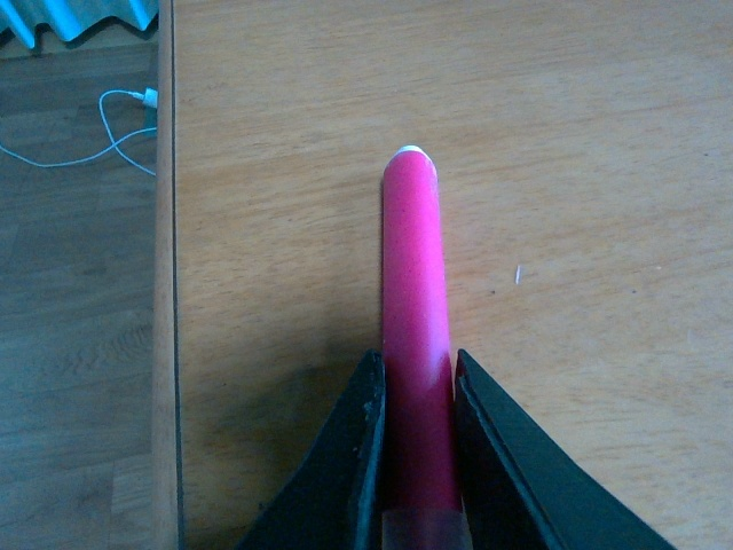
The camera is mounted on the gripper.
Input: Distance of the desk at [573, 171] from the lens? Give it in millimetres. No need to be exact.
Output: 152 mm
Input: Depth reading at the surface at [377, 18]? Give it in millimetres. No need to be exact.
Output: 209 mm
Input: The surface at [54, 464] and the surface at [199, 399]: which one is nearer to the camera?
Output: The surface at [199, 399]
Input: Which is further into the scene, the surface at [460, 221] or the surface at [56, 199]?
Output: The surface at [56, 199]
Input: what is distance of the surface at [213, 494] to the camera
Give it in millimetres. No need to be exact.
Output: 97 mm
Input: Tell me the distance from the viewpoint to the surface at [638, 267]. Give it in millimetres. No need to be exact.
Output: 130 mm
Input: Measure the surface at [638, 267] to the desk at [573, 171], straight line. Give it in millimetres. No need to be exact.
Output: 40 mm
